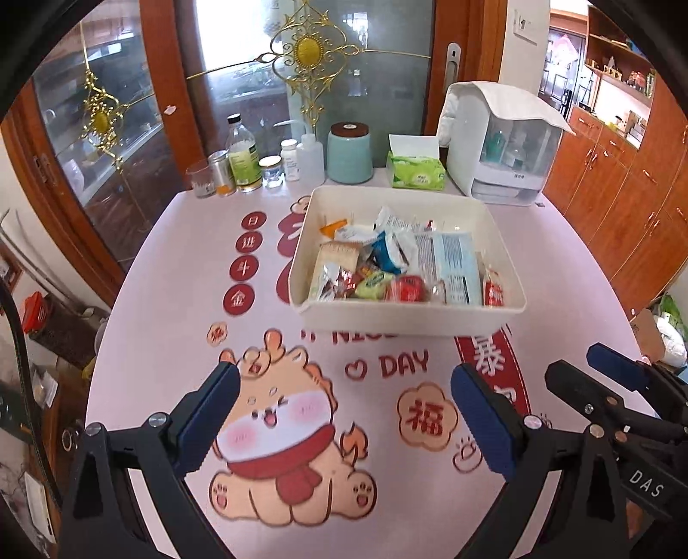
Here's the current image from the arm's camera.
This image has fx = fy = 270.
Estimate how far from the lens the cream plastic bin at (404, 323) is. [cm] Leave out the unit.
32.6
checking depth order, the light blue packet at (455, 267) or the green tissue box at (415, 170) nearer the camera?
light blue packet
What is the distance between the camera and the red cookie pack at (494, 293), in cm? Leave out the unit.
31.7
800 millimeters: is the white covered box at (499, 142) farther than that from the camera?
Nope.
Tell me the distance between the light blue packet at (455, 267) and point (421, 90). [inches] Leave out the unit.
19.6
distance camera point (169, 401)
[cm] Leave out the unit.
29.6
